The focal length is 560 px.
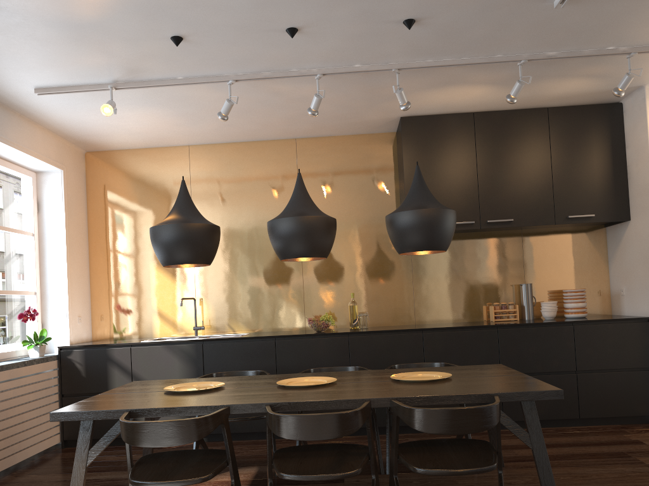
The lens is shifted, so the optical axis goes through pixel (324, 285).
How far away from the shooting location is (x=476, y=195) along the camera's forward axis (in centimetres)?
499

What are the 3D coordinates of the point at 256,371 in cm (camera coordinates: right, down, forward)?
(-51, 64, 419)

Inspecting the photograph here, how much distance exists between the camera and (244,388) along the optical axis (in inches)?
127

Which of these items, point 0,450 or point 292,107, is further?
point 292,107

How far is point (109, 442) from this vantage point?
111 inches

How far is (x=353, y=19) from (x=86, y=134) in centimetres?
297

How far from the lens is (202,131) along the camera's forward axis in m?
5.18

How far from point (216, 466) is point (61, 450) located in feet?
9.18

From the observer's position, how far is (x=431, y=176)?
501 cm

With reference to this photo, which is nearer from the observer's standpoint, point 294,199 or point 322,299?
point 294,199

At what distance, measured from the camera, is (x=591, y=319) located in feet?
15.7

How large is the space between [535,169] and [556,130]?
1.30ft

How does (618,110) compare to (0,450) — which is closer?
(0,450)

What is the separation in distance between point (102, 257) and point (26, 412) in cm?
173

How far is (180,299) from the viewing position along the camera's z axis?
5.22 meters

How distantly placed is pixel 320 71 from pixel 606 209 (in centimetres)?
283

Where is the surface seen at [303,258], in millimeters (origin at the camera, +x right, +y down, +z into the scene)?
(-131, -164, 3459)

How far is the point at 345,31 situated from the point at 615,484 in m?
3.14

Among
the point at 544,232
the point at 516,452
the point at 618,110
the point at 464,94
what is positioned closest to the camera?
the point at 516,452

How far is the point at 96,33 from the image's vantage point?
10.7ft

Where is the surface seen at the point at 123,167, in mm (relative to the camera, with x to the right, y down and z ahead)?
(-2010, -1182, 5617)

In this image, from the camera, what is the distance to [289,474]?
250 centimetres

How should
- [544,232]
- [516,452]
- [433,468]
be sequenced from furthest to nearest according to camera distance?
[544,232]
[516,452]
[433,468]
